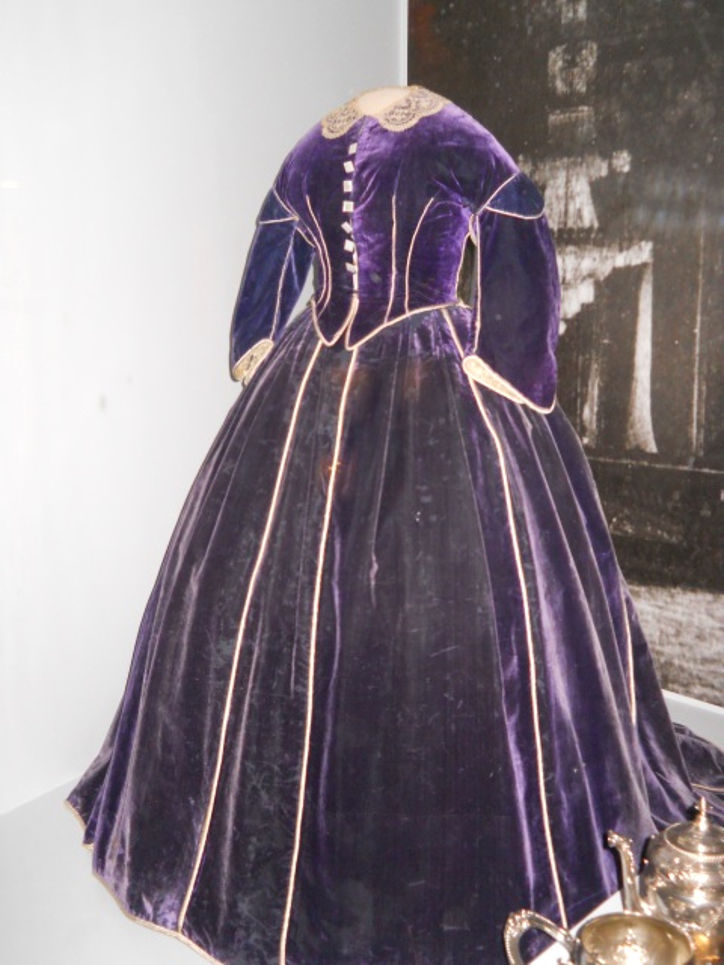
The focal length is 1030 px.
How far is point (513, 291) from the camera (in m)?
1.633
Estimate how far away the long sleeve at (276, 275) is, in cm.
192.0
